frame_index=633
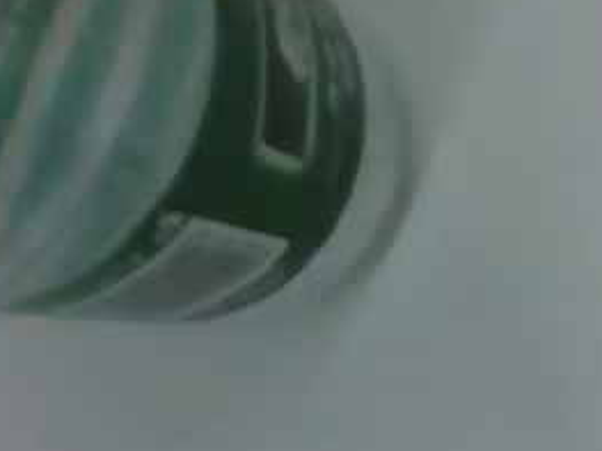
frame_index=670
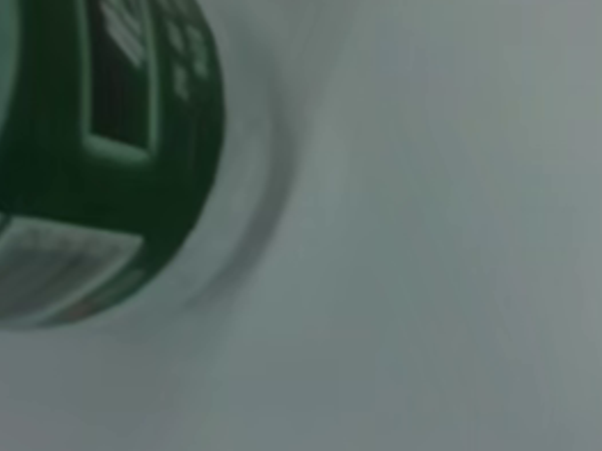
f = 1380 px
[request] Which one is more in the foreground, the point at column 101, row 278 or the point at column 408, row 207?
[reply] The point at column 101, row 278.
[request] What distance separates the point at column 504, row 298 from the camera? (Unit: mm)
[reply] The camera is 202 millimetres from the point at column 504, row 298.
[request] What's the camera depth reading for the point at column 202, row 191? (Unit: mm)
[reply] It's roughly 184 millimetres from the lens.
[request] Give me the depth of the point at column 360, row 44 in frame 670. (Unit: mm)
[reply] Estimated at 213 millimetres.
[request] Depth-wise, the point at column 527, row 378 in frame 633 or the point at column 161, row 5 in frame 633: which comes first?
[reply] The closer one is the point at column 161, row 5 in frame 633.
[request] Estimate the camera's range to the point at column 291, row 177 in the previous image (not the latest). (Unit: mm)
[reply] Close to 175 millimetres.
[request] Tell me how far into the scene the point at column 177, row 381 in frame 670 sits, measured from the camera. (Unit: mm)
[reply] About 217 millimetres.
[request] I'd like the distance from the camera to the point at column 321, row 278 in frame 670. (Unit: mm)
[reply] It's about 211 millimetres away.
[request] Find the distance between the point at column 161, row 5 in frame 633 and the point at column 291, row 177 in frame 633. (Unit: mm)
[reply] Estimated: 41 millimetres.
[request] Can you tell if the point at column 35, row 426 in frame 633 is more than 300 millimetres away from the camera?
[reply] no
